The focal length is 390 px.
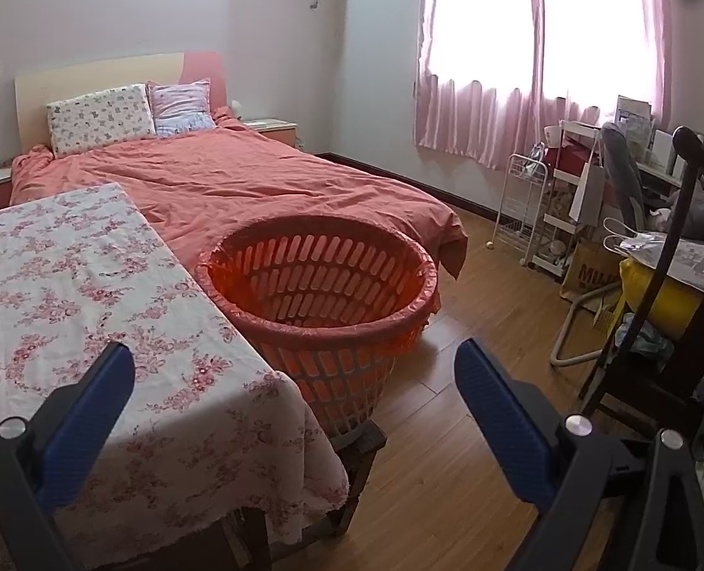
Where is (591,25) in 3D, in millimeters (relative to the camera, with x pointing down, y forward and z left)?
(-1389, 1550, -1456)

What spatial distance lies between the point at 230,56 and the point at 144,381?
2979 mm

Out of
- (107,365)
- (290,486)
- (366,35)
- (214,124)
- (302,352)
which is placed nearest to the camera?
(107,365)

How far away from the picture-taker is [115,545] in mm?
238

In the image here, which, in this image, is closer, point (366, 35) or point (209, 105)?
point (209, 105)

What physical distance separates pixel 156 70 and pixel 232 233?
7.848 ft

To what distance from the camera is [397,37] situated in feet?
8.62

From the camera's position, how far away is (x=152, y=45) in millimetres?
2057

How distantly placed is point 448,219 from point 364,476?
3.275 feet

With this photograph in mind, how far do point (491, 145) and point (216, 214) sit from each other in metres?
1.91

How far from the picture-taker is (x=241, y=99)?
274.2 cm

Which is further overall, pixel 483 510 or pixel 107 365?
pixel 483 510

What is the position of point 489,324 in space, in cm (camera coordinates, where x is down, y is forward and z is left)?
(17.5, 160.2, -59.0)

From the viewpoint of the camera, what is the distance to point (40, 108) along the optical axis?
1.65 m

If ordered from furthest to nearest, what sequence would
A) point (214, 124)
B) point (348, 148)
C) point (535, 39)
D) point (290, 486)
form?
point (348, 148)
point (214, 124)
point (535, 39)
point (290, 486)

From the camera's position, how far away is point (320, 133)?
3.42 metres

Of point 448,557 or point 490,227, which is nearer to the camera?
point 448,557

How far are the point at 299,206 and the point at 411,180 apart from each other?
6.586ft

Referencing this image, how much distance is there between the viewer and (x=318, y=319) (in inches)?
25.42

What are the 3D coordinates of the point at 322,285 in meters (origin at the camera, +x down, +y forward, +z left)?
(0.000, 0.617, 0.046)

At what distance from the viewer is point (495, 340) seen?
4.954 ft

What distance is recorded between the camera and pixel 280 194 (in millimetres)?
1393

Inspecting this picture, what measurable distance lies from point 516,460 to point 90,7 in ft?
9.59
